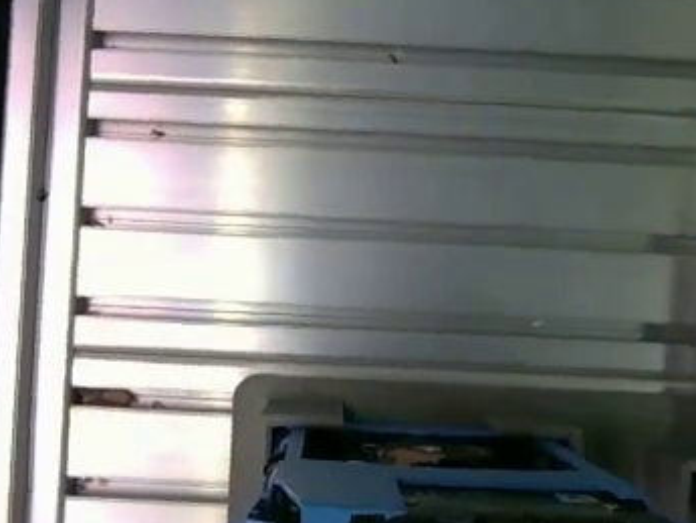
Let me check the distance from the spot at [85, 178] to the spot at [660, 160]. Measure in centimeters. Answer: about 26cm
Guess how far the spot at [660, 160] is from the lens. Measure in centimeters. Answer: about 36cm
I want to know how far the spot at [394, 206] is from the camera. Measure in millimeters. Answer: about 359mm
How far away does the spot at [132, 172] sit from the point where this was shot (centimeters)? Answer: about 36cm
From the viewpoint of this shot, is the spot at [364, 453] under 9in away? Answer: no
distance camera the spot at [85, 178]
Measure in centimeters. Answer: about 36cm
